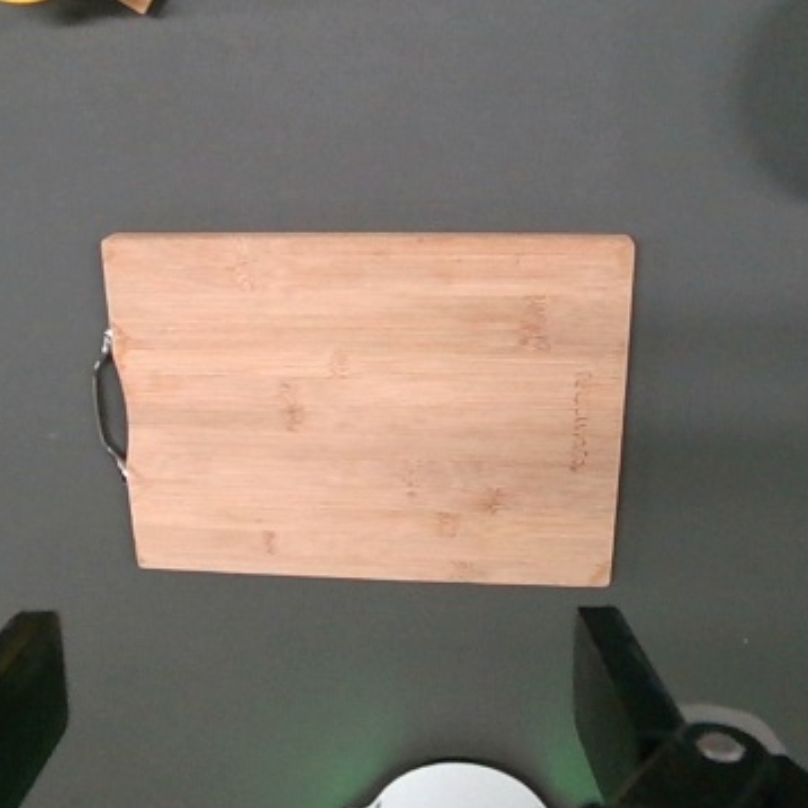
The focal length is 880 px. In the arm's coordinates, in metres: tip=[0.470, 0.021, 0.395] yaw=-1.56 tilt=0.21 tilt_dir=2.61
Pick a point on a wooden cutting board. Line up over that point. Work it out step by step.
Wooden cutting board: pixel (357, 405)
Where the gripper would land: (428, 267)
Gap right in the image ≈ -0.046 m
Gap up in the image ≈ -0.091 m
Image right, in the arm's axes = (cos(yaw), sin(yaw)) = (cos(-1.56), sin(-1.56)) = (0.011, -1.000)
Image up, in the arm's axes = (-sin(yaw), cos(yaw)) = (1.000, 0.011)
Move = gap right × image right + gap up × image up = -0.046 × (0.011, -1.000) + (-0.091) × (1.000, 0.011) = (-0.092, 0.045) m
New position = tip + move = (0.470, 0.021) + (-0.092, 0.045) = (0.378, 0.066) m
Length of the move = √((-0.092)² + 0.045²) = 0.102 m
Lined up before the move (within 0.02 m)? 0.102 ≥ 0.02, so no
